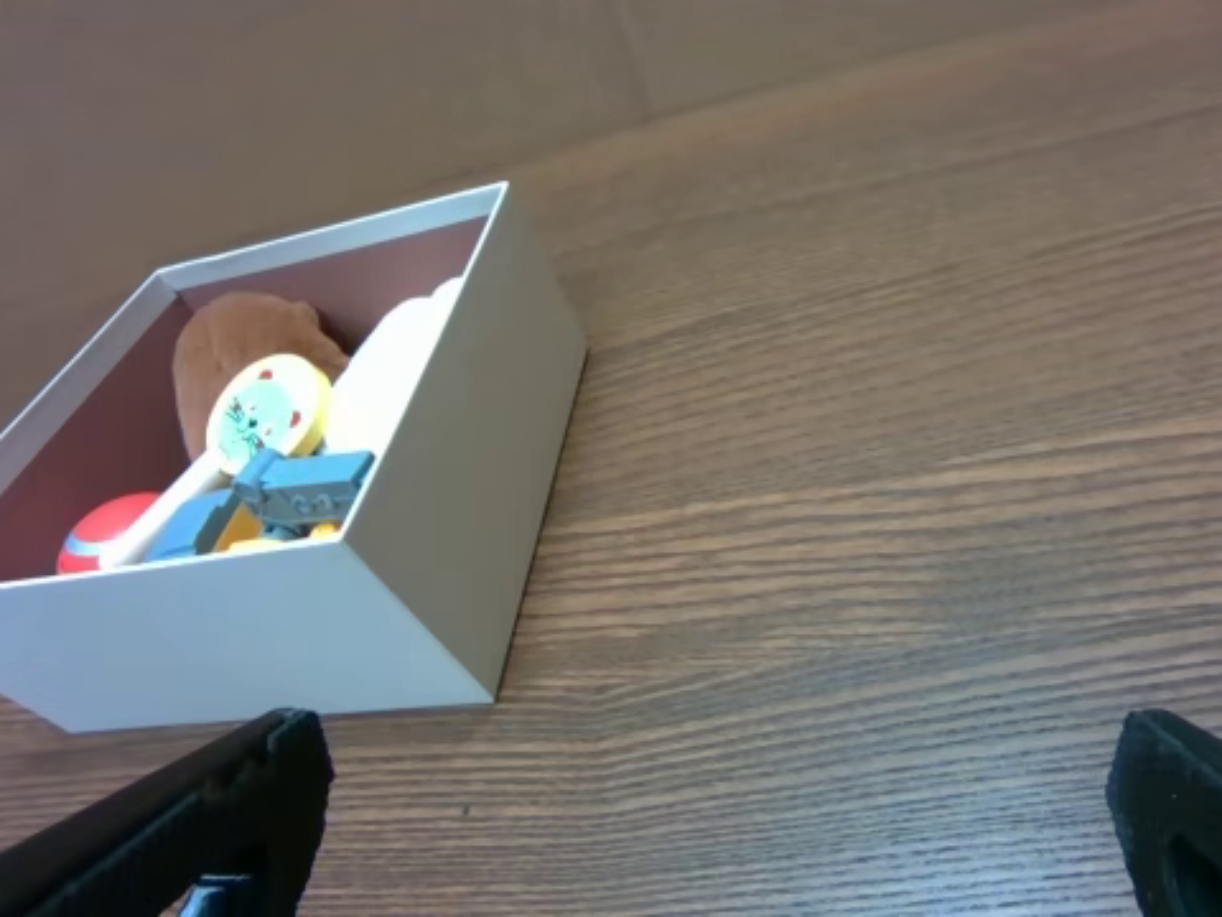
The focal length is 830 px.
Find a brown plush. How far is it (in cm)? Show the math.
Position in the image: (248, 327)
Edges: (176, 393), (317, 316)
Span in pixels = √((317 - 176)² + (393 - 316)²) = 161 px
Actual span ≈ 6.6 cm
Depth = focal length · actual span / span in pixels = 830 · 6.6 / 161 = 34.0 cm
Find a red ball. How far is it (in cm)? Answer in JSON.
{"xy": [118, 513], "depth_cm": 31.6}
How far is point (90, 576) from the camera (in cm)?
23.4
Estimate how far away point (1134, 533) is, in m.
0.255
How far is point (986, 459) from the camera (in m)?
0.291
